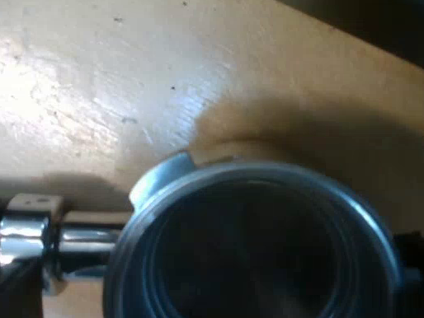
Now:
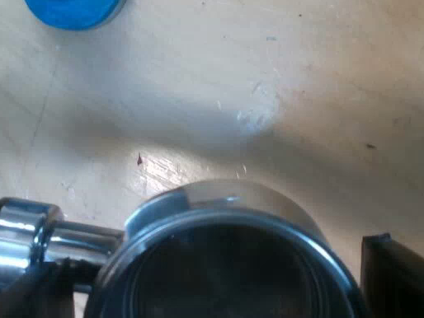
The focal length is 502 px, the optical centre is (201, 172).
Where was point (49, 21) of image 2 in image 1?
out of view
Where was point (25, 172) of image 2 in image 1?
out of view
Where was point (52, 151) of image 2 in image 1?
out of view
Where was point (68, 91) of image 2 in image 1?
out of view
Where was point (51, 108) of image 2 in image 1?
out of view
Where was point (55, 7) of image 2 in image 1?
out of view
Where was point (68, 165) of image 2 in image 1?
out of view
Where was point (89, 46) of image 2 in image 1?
out of view
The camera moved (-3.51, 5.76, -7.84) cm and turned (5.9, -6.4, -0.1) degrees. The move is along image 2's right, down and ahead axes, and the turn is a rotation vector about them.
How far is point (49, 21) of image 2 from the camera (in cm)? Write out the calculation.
Match in image 1: out of view, so can't triangulate
Depth ≈ 22.3 cm
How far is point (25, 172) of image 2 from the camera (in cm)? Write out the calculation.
Match in image 1: out of view, so can't triangulate
Depth ≈ 25.2 cm
